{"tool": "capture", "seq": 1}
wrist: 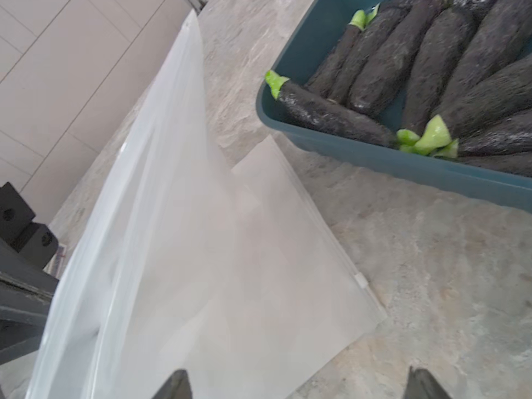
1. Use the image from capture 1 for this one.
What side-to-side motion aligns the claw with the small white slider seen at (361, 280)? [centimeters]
5.3 cm right
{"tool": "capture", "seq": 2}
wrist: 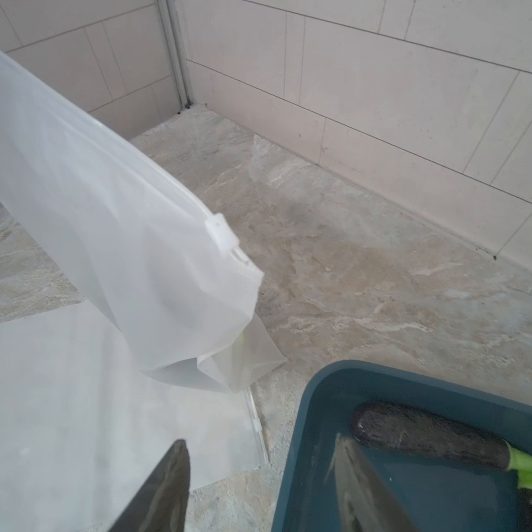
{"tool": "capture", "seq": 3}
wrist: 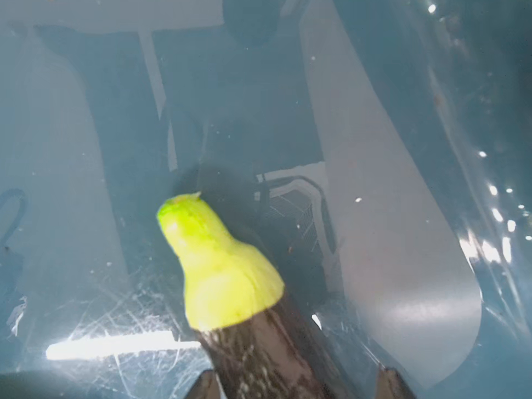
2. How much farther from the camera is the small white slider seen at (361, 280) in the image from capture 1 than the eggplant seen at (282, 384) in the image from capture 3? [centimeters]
22.8 cm
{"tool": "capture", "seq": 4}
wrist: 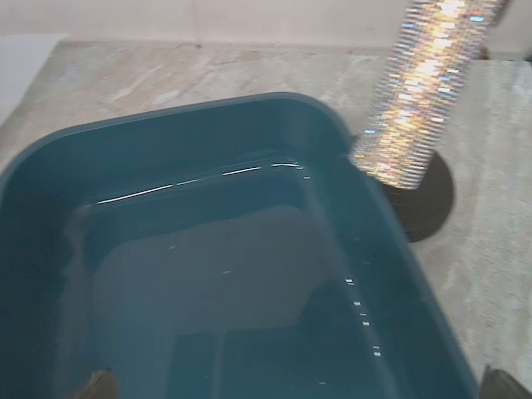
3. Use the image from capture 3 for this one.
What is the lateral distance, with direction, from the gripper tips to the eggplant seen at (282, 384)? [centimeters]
0.4 cm left
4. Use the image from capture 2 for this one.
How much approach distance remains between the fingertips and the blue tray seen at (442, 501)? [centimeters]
10.2 cm
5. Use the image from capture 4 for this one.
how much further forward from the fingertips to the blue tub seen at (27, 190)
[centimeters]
16.6 cm
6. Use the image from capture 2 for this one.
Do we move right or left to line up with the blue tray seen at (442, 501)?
Right
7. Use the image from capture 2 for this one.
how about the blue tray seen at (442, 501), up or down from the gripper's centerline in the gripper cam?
Down
